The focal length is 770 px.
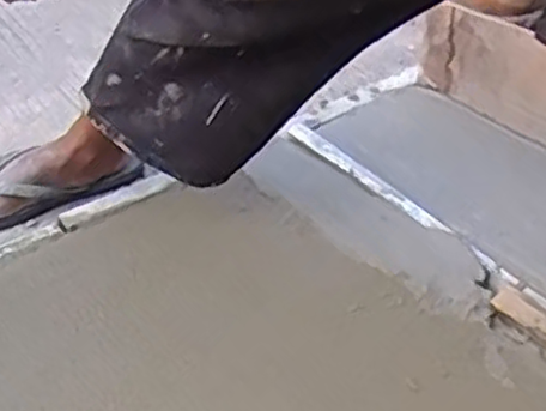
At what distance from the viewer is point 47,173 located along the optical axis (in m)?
0.91

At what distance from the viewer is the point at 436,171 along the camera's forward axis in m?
1.02

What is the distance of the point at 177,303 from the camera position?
2.673 feet

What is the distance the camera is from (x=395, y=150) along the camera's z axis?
1.06 m

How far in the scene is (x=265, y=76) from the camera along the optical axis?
72.6cm

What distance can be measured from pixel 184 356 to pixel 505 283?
0.36 m

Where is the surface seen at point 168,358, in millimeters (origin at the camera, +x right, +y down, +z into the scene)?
(-104, 151, 751)

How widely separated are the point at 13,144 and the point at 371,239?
49.9cm

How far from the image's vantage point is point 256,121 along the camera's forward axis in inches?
30.89

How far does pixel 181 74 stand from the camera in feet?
2.51

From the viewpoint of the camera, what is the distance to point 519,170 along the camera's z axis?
1.01 meters

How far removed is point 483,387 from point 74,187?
50.7 centimetres

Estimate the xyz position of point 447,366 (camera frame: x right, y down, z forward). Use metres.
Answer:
(0.163, 0.153, 0.764)

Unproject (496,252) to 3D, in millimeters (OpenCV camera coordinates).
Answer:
(246, 53, 910)

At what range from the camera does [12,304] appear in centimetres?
81.2
